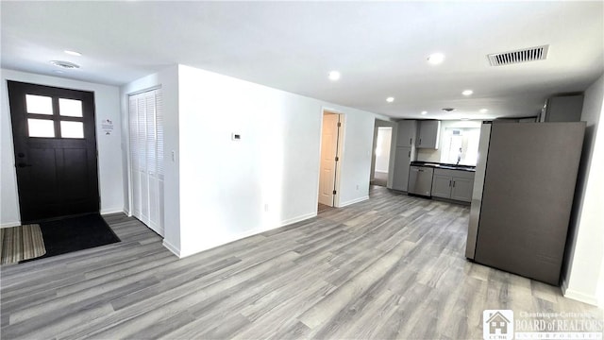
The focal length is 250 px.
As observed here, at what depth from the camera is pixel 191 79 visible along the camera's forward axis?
2939mm

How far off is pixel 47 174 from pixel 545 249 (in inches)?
279

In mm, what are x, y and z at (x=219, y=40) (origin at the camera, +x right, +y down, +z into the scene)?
(-687, -1079, 2072)

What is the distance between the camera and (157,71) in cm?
324

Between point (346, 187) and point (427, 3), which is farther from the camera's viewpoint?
point (346, 187)

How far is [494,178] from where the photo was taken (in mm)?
3127

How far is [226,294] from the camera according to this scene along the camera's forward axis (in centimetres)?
243

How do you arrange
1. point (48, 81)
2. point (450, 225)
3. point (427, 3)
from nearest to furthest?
point (427, 3) < point (48, 81) < point (450, 225)

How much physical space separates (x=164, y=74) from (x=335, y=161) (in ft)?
12.3

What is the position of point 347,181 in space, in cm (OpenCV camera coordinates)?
(109, 28, 593)

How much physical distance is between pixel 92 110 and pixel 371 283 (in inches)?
205

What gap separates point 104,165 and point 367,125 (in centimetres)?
562

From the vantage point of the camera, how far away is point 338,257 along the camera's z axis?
3.30 m

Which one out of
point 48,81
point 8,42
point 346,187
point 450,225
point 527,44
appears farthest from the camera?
point 346,187

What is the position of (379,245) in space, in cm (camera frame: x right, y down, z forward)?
(117, 113, 375)

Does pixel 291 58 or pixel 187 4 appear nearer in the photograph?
pixel 187 4

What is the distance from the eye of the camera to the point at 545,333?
6.85 ft

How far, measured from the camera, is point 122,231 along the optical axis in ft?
12.5

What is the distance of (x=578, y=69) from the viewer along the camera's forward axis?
2402 millimetres

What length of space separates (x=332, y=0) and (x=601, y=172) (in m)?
3.03

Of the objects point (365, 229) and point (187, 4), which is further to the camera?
point (365, 229)

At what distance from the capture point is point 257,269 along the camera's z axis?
2906 millimetres

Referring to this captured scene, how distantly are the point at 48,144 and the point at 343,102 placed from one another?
509 cm
